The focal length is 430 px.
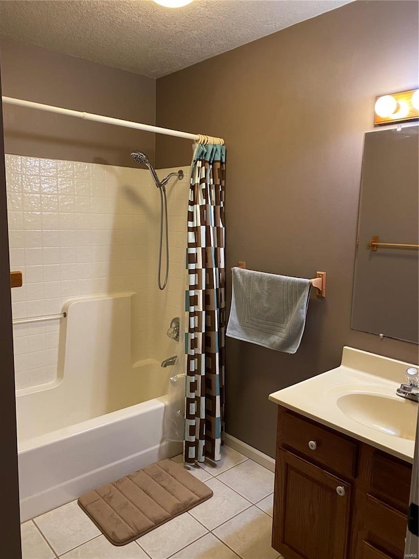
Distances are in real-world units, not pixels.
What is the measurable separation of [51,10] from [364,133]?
5.30 feet

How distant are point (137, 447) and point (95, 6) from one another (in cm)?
231

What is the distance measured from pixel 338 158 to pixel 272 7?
0.76 metres

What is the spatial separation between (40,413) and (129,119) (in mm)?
2038

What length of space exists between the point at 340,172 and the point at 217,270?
3.04ft

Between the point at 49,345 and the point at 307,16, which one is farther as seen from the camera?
the point at 49,345

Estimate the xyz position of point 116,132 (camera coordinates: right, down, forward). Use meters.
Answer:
(-0.64, -1.01, 2.96)

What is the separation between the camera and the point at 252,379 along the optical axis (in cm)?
260

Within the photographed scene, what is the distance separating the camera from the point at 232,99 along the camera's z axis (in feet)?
8.32

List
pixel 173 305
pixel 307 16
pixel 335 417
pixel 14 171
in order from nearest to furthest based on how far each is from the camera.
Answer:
1. pixel 335 417
2. pixel 307 16
3. pixel 14 171
4. pixel 173 305

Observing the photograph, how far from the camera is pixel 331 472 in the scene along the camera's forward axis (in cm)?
157

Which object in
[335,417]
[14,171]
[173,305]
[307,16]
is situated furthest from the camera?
[173,305]

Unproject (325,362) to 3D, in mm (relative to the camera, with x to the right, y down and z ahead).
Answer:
(594, 425, 2201)

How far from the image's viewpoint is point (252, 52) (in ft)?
7.87

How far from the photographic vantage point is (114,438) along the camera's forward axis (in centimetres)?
236

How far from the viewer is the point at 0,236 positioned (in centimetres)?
60

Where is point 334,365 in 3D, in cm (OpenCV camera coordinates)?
(63, 43, 216)

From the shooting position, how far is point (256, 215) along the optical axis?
8.09 ft

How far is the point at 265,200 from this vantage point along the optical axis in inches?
94.9

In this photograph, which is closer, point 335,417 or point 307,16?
point 335,417

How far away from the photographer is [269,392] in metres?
2.51

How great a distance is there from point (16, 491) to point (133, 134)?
9.03ft
